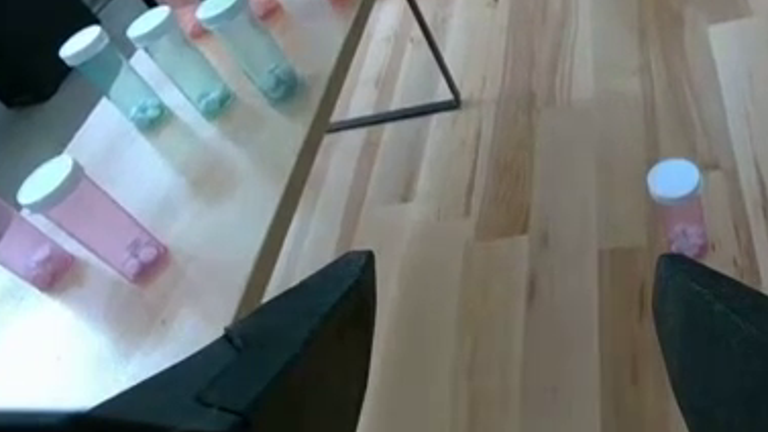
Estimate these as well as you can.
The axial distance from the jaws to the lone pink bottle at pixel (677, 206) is 22.0 cm.
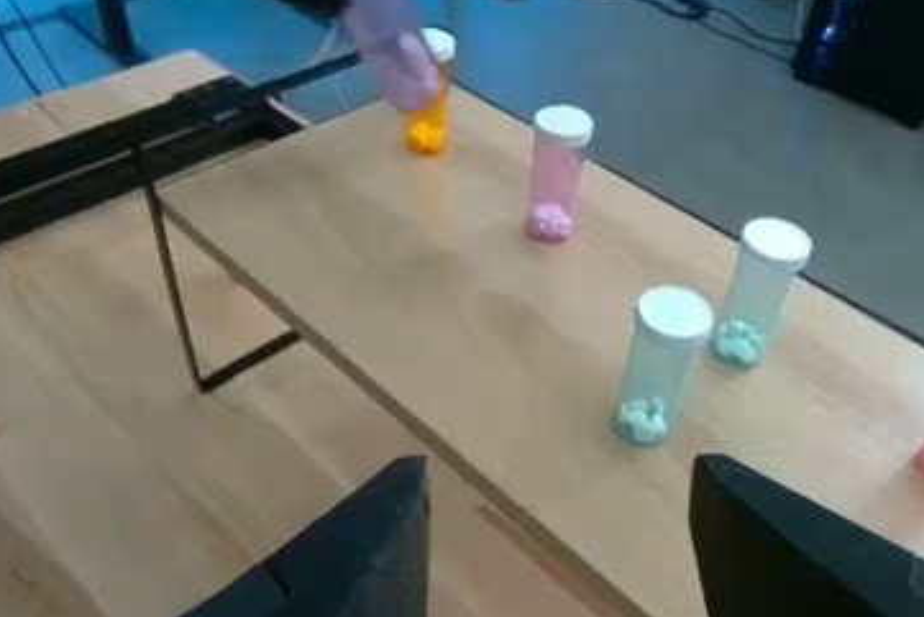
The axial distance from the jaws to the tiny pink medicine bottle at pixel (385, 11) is 21.4 cm.
